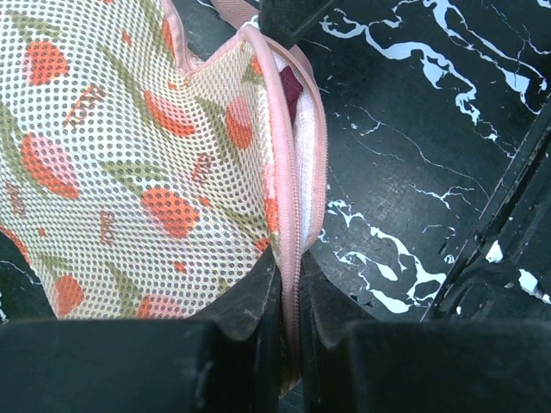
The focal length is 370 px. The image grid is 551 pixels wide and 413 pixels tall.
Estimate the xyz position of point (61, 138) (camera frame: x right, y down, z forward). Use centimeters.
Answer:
(-8.5, -2.7, 15.2)

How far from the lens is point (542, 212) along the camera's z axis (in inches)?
9.54

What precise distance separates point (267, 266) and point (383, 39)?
20.2 centimetres

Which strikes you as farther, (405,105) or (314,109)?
(405,105)

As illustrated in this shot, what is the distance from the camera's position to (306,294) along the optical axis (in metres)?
0.094

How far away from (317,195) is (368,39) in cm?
16.8

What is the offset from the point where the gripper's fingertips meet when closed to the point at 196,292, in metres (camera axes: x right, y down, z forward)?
(-0.038, 0.015, 0.003)

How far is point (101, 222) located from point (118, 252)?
14 millimetres

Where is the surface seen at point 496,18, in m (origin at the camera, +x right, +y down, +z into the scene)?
(0.158, -0.134, 0.256)

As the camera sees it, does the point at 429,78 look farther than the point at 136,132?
Yes

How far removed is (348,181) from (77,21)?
0.164m

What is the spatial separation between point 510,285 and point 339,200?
128 millimetres

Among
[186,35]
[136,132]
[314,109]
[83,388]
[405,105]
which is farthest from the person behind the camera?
[405,105]

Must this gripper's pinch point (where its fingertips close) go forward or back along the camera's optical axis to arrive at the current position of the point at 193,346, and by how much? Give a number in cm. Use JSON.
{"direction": "back", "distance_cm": 11.2}

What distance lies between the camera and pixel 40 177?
0.158m

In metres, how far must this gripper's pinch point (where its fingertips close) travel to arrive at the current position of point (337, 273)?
0.090

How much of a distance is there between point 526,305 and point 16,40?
31.3 cm

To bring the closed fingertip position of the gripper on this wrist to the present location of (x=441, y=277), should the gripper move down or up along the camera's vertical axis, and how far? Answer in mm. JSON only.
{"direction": "down", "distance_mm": 25}

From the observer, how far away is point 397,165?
239mm

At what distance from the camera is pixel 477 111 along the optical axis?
0.809ft

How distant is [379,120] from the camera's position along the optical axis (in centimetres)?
24.3

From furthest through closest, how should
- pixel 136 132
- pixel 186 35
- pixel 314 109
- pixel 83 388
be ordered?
1. pixel 186 35
2. pixel 136 132
3. pixel 314 109
4. pixel 83 388

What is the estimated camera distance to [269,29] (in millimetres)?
164

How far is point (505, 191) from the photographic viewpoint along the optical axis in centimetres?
24.2

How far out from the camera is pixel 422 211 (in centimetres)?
23.7

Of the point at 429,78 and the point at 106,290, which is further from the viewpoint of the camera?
the point at 429,78

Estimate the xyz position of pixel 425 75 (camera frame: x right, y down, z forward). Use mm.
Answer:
(103, -90, 248)
